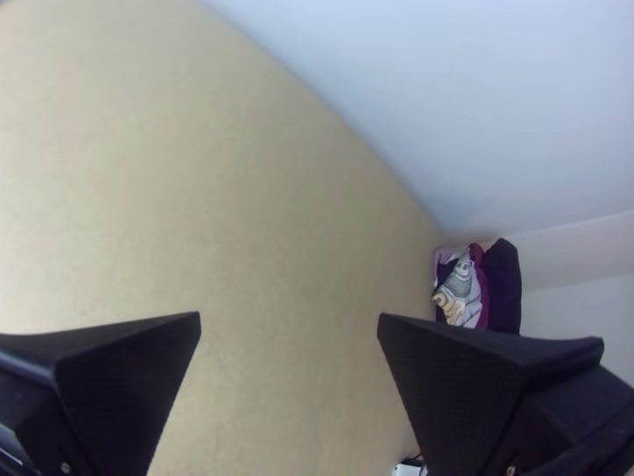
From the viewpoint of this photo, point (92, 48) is 21 cm away.
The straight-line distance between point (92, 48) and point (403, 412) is 81 cm.
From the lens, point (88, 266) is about 20 cm away.
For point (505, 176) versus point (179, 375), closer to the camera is point (179, 375).
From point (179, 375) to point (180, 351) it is 1 cm.
